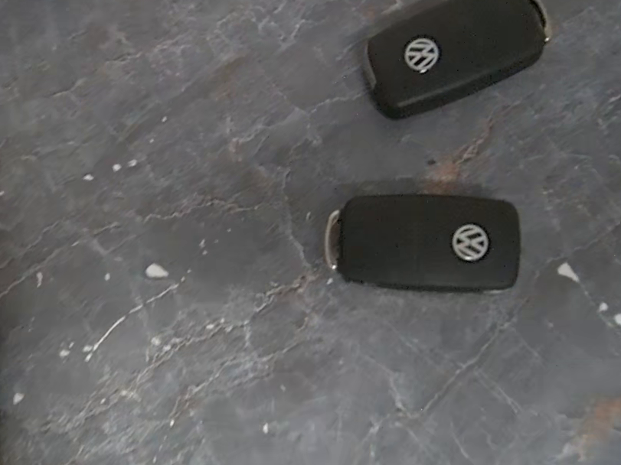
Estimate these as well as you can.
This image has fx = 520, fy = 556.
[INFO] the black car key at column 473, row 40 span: 7 centimetres
